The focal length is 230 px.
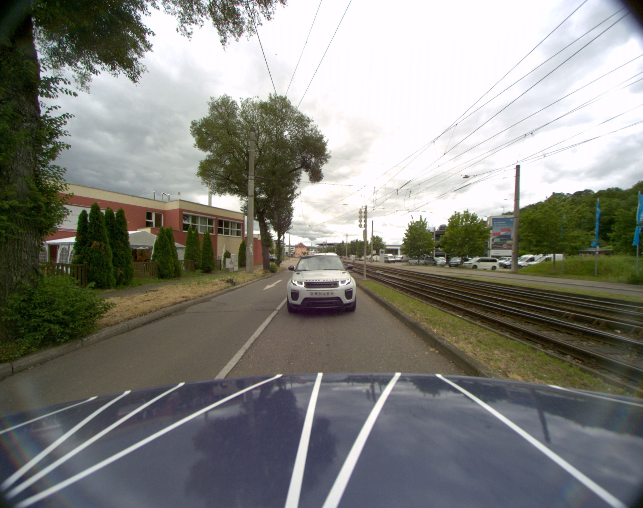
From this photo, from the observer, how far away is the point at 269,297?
9741 millimetres

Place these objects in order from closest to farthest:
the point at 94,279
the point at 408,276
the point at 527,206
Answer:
the point at 94,279
the point at 408,276
the point at 527,206

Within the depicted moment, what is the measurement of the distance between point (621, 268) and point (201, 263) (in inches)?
1395

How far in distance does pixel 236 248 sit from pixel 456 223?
30259 millimetres

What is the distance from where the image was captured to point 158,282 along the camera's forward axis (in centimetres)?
1242

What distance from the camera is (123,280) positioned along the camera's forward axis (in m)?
10.2

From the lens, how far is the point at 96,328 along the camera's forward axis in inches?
180

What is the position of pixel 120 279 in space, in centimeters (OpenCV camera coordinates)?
(-881, 113, 1004)

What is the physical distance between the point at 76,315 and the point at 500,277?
27401 millimetres

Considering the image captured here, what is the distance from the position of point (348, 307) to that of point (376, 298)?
281 cm

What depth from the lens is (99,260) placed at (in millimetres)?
9192

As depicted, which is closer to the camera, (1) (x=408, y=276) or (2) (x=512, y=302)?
(2) (x=512, y=302)

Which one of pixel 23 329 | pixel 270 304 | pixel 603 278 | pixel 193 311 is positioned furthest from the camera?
pixel 603 278

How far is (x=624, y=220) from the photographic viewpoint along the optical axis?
2925 centimetres

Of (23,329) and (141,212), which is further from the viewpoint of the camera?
(141,212)

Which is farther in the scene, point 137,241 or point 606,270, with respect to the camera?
point 606,270

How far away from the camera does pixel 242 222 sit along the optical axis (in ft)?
99.1

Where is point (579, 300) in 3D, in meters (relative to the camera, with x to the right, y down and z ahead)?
(10.40, 1.86, 9.30)

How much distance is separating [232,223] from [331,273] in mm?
25724

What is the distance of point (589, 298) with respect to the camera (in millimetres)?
9056

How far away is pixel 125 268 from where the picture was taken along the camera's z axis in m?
10.3

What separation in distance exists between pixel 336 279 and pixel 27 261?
5.78 m

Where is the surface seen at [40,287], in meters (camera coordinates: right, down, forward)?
(-4.90, 0.59, 3.99)
